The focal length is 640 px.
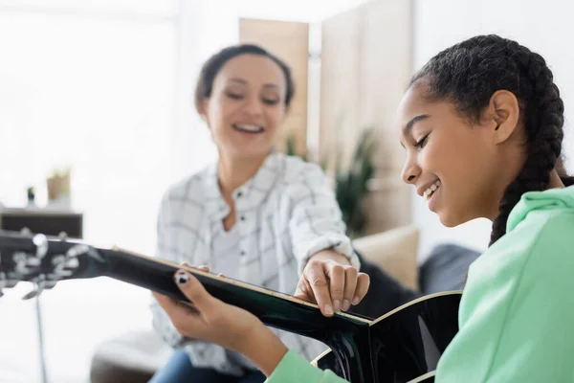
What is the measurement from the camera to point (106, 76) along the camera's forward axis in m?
5.49

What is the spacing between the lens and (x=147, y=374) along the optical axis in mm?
2293

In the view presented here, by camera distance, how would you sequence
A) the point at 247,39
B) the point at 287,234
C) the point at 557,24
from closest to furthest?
the point at 287,234, the point at 557,24, the point at 247,39

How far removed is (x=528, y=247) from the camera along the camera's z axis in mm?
697

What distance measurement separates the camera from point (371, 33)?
3.76 metres

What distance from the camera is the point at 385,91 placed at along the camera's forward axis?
12.0ft

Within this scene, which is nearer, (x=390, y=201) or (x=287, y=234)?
(x=287, y=234)

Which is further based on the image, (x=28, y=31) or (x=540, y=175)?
(x=28, y=31)

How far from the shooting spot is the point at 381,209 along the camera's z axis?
12.5 ft

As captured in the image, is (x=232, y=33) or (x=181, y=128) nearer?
(x=232, y=33)

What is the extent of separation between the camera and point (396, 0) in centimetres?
345

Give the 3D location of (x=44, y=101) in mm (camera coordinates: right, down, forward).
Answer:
(-2030, -757, 5391)

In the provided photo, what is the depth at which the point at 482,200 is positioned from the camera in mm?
900

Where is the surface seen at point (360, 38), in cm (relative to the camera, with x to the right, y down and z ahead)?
(44, -92, 389)

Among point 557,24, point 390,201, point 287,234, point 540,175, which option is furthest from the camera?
point 390,201

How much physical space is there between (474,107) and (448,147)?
0.07 m

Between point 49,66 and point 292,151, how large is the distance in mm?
2569

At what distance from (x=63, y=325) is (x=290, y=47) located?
2.48 metres

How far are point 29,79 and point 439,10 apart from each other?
3.68 metres

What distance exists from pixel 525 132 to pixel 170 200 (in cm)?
104

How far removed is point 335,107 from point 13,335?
2559 millimetres

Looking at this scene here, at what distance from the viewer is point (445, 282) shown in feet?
7.41

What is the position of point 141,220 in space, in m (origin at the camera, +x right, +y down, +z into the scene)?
(-1.29, 0.26, 5.67)
